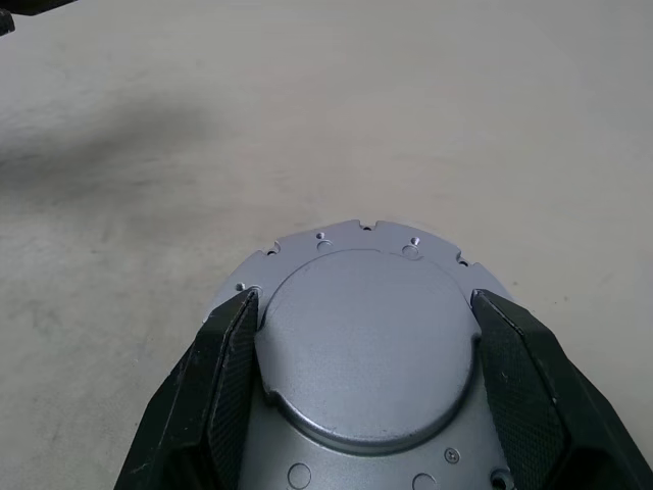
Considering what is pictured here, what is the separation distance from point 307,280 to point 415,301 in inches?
1.09

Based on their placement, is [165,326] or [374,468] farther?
[165,326]

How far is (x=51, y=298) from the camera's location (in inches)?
5.92

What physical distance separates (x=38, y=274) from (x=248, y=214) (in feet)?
0.285

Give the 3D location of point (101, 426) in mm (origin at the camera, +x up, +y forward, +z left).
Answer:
(-55, 118, 66)

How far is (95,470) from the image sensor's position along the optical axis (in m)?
0.110

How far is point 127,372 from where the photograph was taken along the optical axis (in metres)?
0.129

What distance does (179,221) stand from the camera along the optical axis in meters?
0.175

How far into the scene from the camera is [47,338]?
0.139 metres

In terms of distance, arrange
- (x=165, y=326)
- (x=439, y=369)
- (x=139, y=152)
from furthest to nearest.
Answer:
(x=139, y=152) → (x=165, y=326) → (x=439, y=369)

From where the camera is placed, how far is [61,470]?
110 millimetres

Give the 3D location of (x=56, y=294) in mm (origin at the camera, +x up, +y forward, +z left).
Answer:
(-20, 152, 102)

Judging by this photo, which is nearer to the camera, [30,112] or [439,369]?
[439,369]

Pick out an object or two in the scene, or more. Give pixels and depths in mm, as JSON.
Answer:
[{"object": "lid", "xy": [361, 346], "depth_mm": 92}]

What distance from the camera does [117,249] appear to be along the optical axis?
16.6 cm

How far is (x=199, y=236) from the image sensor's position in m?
0.168

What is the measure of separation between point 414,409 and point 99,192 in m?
0.177

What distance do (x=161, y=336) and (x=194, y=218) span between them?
0.057m
